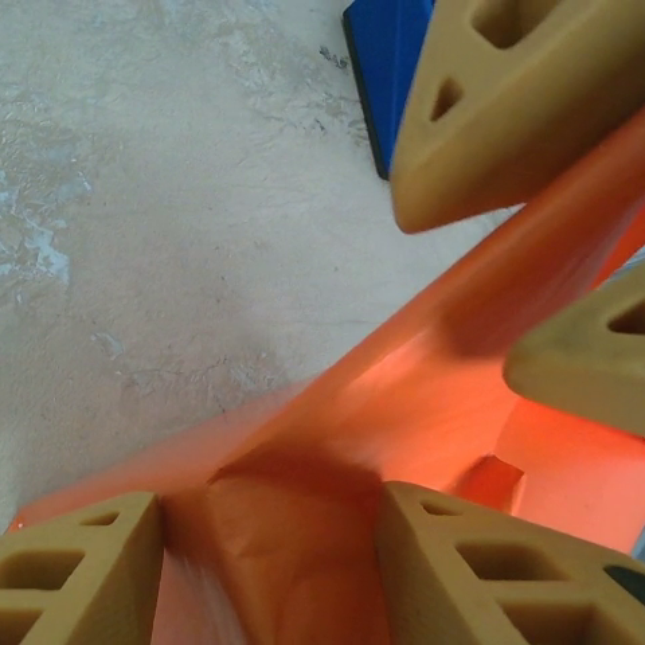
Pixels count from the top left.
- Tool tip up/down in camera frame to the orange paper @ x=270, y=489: up
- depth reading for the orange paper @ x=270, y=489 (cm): 8.1
